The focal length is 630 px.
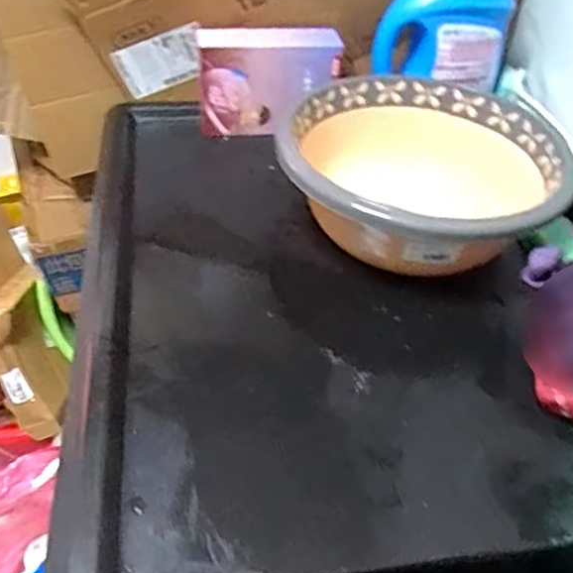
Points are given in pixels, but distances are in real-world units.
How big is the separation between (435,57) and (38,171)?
2.066 ft

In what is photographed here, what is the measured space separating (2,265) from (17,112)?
660 mm

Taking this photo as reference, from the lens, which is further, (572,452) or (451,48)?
(451,48)

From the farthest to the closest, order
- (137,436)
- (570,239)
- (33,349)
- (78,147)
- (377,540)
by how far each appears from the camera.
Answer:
1. (33,349)
2. (78,147)
3. (570,239)
4. (137,436)
5. (377,540)

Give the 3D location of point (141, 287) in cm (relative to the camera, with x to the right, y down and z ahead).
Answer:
(-22.5, 0.2, 98.2)

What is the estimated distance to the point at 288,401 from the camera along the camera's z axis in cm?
54.0

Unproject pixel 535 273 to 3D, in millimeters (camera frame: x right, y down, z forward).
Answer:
(225, -12, 571)

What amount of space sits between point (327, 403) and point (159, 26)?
568mm

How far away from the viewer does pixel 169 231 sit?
912 millimetres

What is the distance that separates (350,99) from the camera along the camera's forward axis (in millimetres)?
782

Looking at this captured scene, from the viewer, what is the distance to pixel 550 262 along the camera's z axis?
57.6 centimetres

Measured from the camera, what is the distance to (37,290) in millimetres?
1115

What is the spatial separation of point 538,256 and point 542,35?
518 mm

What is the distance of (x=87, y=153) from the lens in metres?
0.963

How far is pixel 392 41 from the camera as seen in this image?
82.1 cm

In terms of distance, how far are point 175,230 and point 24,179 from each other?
1.001ft

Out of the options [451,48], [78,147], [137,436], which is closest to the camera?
[137,436]

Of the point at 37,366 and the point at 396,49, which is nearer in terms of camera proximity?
the point at 396,49

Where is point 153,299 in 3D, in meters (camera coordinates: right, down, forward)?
(-0.210, 0.021, 1.002)

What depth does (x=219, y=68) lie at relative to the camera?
81.2cm

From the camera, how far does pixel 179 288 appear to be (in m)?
0.996

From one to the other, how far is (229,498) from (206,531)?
0.098ft

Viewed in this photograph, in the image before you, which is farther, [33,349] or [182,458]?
[33,349]
